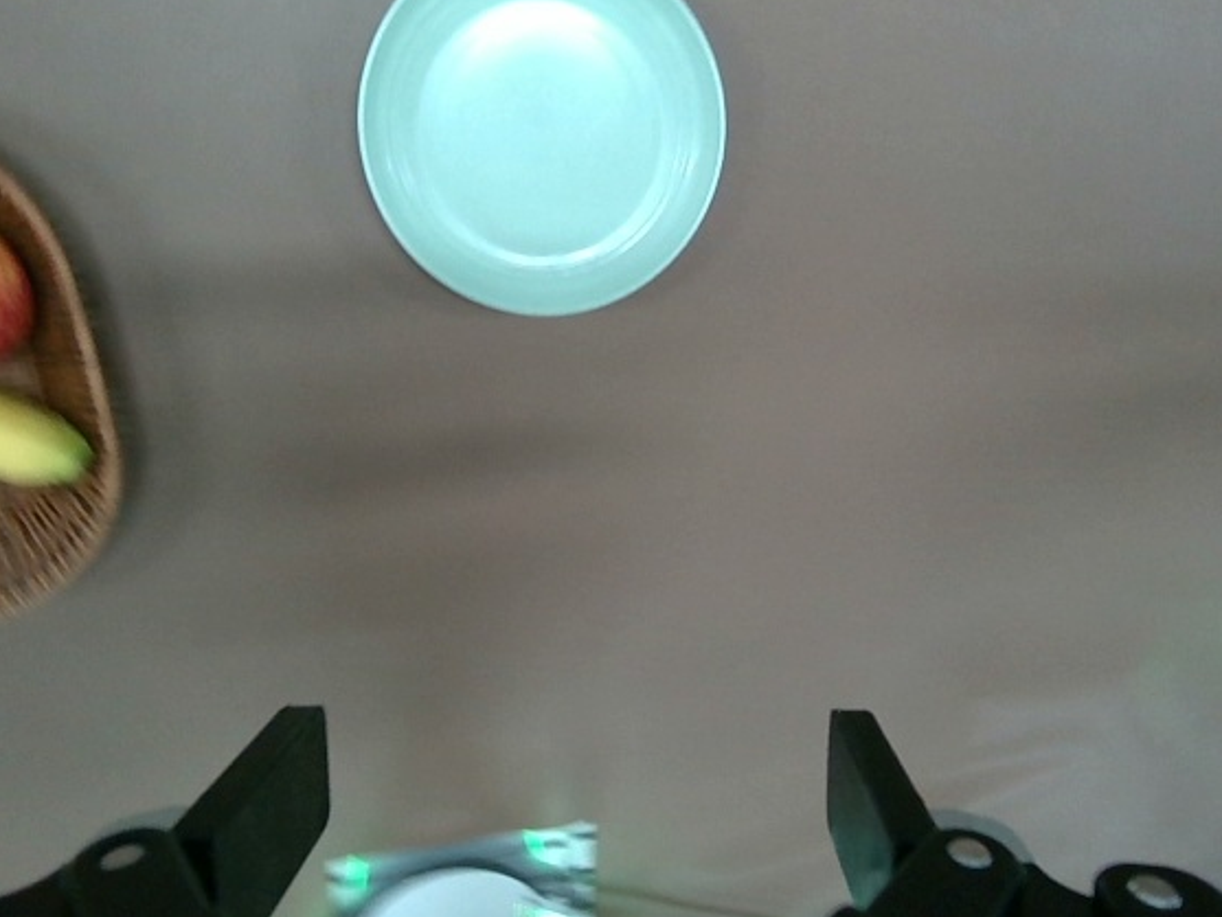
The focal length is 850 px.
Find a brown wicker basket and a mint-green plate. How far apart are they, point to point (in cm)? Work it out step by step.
Brown wicker basket: at (5, 545), depth: about 47.1 cm
Mint-green plate: at (542, 99), depth: about 46.8 cm
Gap in the image plane: about 39.0 cm
Depth gap = 47.1 - 46.8 = 0.3 cm
Straight-line distance = sqrt(gap in the image plane^2 + depth gap^2) = sqrt(39.0^2 + 0.3^2) = 39.0 cm
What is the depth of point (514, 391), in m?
0.527
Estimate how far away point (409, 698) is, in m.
0.583
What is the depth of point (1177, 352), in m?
0.645
